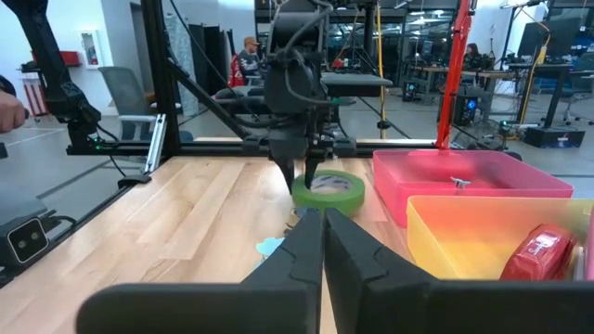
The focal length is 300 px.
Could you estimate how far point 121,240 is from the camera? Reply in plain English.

Point 121,240 appears at a camera distance of 419 mm.

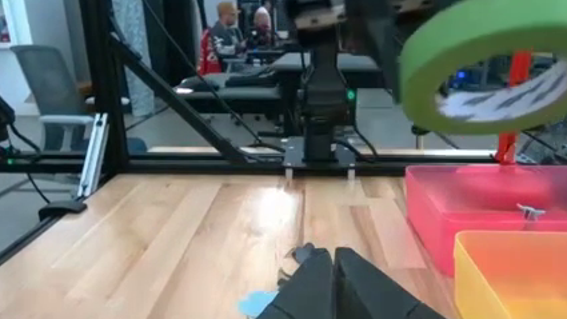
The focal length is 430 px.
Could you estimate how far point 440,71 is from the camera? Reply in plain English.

Point 440,71 appears at a camera distance of 239 mm.

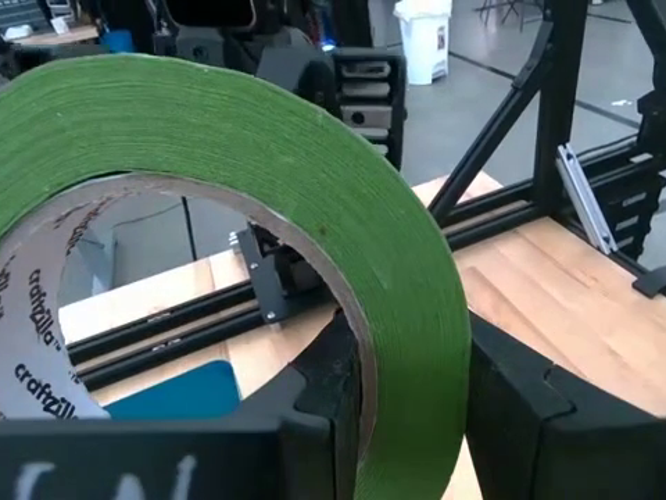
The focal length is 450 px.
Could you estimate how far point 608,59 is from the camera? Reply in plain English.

Point 608,59 appears at a camera distance of 3413 mm.

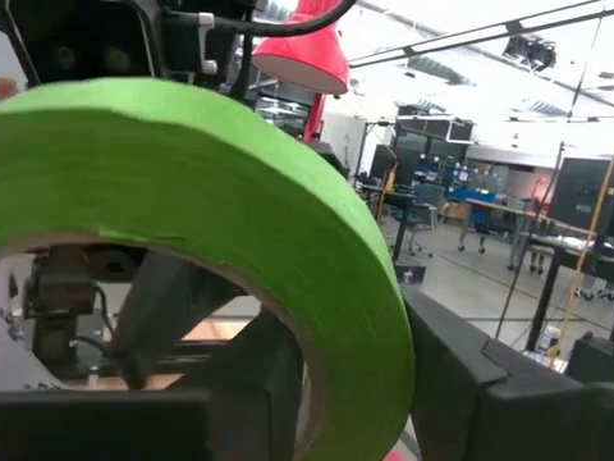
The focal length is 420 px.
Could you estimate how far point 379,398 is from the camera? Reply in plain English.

Point 379,398 appears at a camera distance of 87 mm.

